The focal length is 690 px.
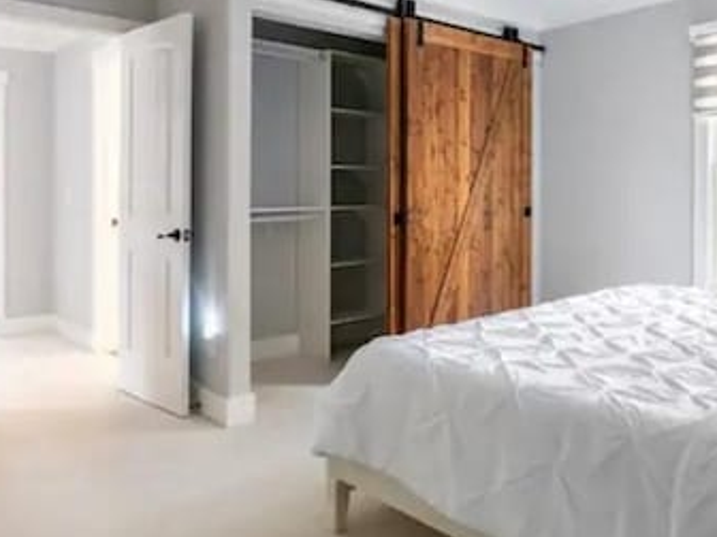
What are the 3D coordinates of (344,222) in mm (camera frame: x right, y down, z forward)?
(-97, -370, 5410)

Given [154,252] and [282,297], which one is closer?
[154,252]

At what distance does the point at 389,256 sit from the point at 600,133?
1.74 m

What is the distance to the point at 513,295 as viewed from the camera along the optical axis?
4904mm

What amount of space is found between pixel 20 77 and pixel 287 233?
8.68 ft

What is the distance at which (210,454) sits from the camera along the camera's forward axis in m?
3.16

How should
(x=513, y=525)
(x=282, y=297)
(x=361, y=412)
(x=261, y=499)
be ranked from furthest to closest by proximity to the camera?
1. (x=282, y=297)
2. (x=261, y=499)
3. (x=361, y=412)
4. (x=513, y=525)

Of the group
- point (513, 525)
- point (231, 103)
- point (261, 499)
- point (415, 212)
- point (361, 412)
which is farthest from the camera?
point (415, 212)

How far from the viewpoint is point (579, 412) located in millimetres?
1614

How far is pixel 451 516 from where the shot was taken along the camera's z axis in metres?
1.86

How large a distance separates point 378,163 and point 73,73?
8.34 feet

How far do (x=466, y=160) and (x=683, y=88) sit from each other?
56.5 inches

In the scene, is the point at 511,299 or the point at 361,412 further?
the point at 511,299

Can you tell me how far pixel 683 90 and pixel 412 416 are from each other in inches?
124

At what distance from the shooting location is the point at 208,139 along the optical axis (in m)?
3.64

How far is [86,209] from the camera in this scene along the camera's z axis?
17.9 feet

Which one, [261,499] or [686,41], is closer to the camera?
[261,499]

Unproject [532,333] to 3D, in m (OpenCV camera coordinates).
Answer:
(0.59, 0.22, 2.30)

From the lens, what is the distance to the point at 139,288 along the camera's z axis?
400 cm

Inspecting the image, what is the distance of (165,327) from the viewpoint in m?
3.80

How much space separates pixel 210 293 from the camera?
12.0 feet

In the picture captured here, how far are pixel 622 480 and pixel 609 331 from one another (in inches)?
35.9

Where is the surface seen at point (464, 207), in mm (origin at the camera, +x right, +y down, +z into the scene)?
(711, -410, 4508)
